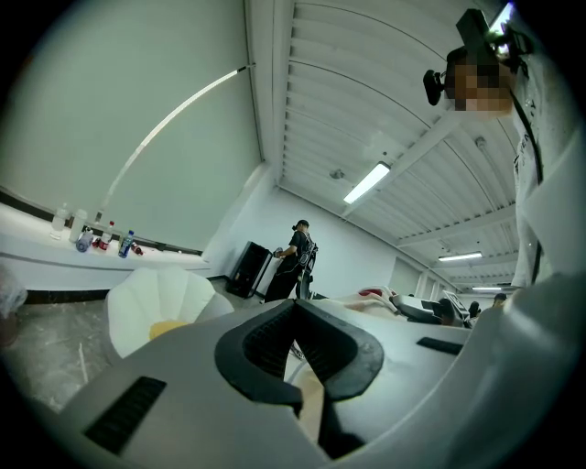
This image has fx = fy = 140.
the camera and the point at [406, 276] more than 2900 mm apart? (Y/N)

Y

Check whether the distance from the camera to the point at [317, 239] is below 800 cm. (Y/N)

Y

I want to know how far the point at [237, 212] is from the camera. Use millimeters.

Around 2676 mm.

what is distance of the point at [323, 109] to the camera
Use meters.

Maybe 1.682 m.

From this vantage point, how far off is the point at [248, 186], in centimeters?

That's 282.1 cm.

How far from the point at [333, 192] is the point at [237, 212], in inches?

Looks like 98.3 in.

